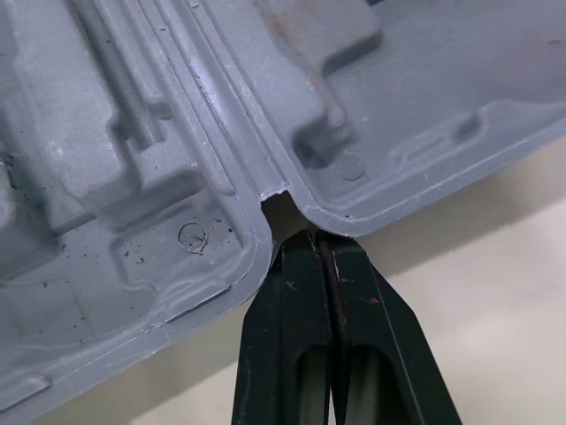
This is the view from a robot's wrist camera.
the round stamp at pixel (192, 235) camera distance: 9.8 centimeters
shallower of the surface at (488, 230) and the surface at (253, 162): the surface at (253, 162)
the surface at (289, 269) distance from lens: 7.2 centimeters
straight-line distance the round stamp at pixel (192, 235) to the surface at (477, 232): 8.5 centimeters
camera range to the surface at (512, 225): 10.7 centimeters
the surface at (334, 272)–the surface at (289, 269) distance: 0.9 centimeters
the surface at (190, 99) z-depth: 8.8 centimeters
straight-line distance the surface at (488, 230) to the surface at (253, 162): 7.6 centimeters
